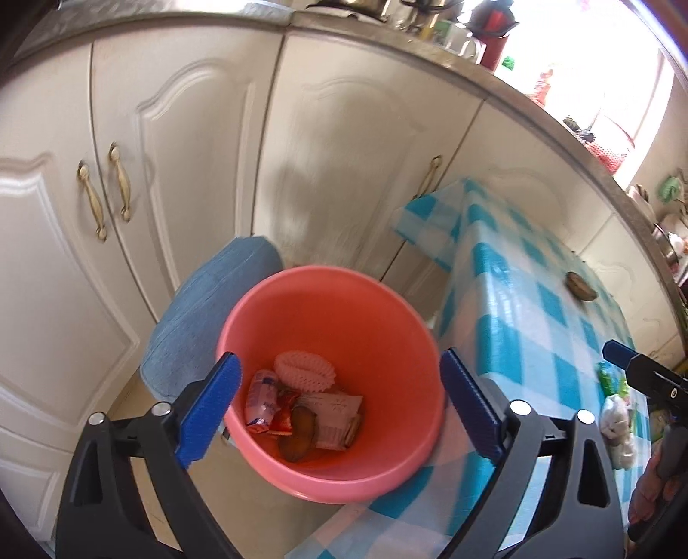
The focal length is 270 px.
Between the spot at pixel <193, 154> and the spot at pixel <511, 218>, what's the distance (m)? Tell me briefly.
Around 0.579 m.
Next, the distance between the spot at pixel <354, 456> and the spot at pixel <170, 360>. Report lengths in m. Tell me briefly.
About 0.250 m.
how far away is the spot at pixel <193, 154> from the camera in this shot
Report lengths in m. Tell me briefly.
Approximately 0.385 m.
